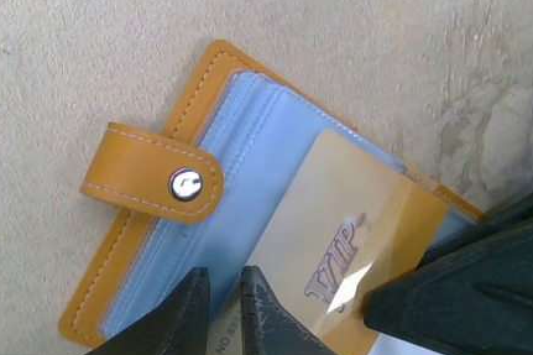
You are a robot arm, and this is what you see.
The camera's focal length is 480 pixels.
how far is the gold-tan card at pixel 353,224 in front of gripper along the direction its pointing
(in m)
0.020 metres
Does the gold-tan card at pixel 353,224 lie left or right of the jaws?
right
